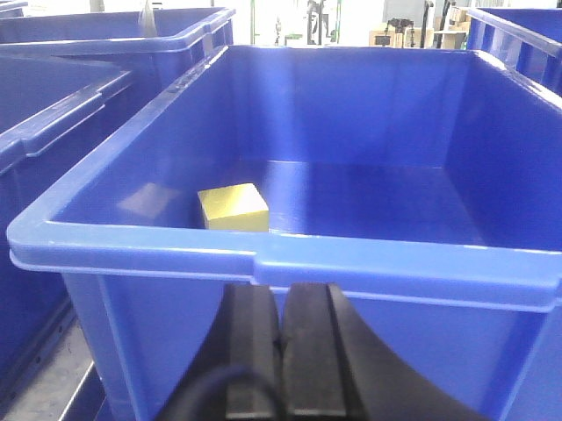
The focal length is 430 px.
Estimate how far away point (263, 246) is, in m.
0.187
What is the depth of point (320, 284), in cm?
11.9
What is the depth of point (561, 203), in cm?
34.8
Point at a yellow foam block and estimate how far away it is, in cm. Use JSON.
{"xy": [237, 208], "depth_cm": 42.2}
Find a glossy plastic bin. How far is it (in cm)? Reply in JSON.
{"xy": [414, 196], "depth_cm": 57.1}
